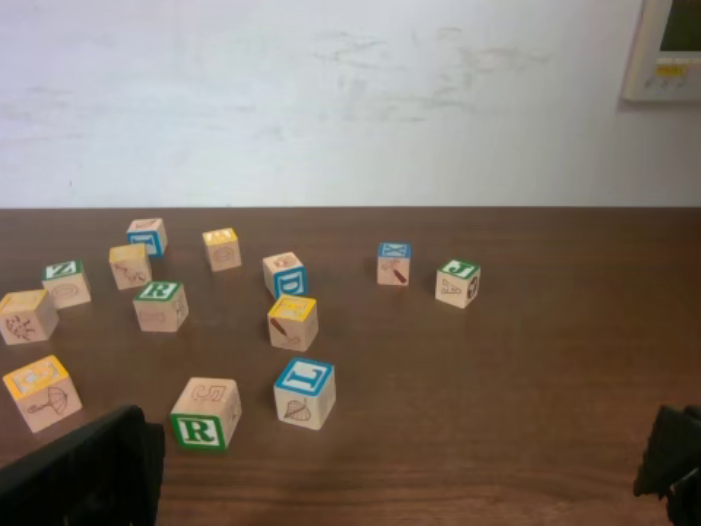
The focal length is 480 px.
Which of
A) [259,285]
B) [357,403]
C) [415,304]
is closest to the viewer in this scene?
[357,403]

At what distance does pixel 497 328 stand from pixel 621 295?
0.465 feet

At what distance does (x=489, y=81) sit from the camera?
550 mm

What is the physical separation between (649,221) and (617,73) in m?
0.190

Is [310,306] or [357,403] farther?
[310,306]

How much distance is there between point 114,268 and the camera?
0.458 metres

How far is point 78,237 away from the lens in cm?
56.9

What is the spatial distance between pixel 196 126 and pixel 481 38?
0.352m

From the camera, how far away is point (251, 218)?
0.609 m

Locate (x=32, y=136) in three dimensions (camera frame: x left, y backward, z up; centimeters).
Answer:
(38.3, -59.6, 15.3)

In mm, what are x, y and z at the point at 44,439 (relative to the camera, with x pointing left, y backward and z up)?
(194, -314, -112)

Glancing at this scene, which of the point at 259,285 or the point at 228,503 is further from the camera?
the point at 259,285

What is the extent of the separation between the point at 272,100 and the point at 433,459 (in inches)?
17.50

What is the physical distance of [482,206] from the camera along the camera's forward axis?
63.3 centimetres

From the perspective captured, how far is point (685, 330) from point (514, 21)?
1.213 ft

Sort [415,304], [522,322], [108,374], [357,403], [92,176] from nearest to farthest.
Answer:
1. [357,403]
2. [108,374]
3. [522,322]
4. [415,304]
5. [92,176]

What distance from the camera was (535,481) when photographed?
27.0 centimetres

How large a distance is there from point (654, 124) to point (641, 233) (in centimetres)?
14.1

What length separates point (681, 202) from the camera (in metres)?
0.622

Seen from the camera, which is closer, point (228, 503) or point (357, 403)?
point (228, 503)

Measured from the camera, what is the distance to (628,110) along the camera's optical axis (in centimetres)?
56.2

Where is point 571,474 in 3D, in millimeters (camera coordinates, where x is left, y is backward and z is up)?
(-132, -273, -126)

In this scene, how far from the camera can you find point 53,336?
40.6 cm
